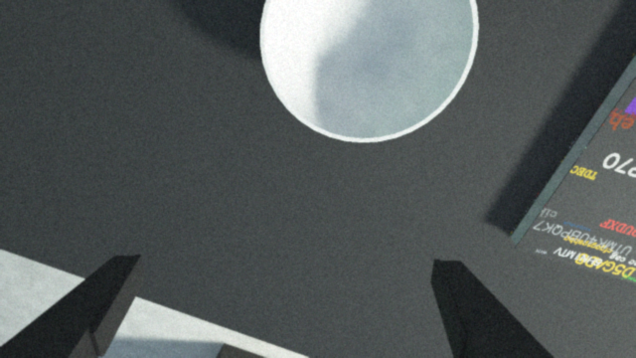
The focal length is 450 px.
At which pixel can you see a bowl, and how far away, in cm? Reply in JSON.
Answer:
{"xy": [368, 62], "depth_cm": 33.9}

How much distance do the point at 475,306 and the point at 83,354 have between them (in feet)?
0.30

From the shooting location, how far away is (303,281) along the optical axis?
0.46 meters

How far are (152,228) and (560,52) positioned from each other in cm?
37.9

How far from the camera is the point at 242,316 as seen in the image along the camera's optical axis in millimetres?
489

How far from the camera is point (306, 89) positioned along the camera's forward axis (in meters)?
0.33

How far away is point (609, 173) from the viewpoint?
0.37 metres

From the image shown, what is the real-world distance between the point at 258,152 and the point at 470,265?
0.767 ft

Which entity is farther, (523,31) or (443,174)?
(443,174)

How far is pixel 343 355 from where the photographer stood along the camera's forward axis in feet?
1.70

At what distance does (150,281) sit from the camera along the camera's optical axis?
467 mm

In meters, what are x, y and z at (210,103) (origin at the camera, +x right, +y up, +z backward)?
(-0.087, 0.061, -0.364)

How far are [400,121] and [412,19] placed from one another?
7.3 cm

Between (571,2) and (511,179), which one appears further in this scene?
(511,179)

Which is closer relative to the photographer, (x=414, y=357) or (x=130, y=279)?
(x=130, y=279)

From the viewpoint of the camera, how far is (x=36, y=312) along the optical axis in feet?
5.02

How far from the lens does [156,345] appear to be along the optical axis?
5.247 feet

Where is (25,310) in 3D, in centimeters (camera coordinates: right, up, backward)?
(-99.1, -44.6, -152.8)
